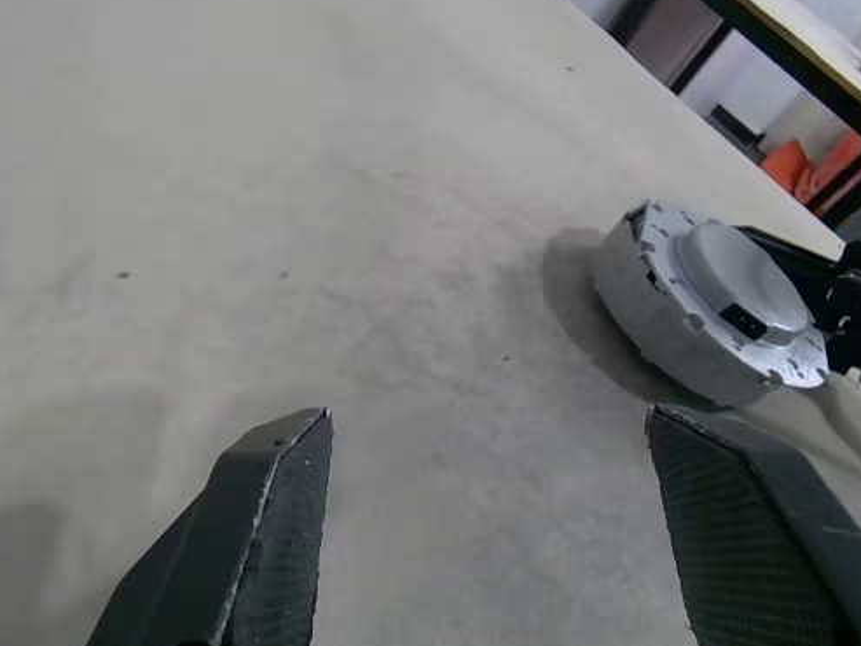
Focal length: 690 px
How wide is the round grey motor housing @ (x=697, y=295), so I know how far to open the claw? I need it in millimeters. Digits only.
82

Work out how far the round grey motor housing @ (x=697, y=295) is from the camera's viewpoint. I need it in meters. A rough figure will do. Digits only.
0.24

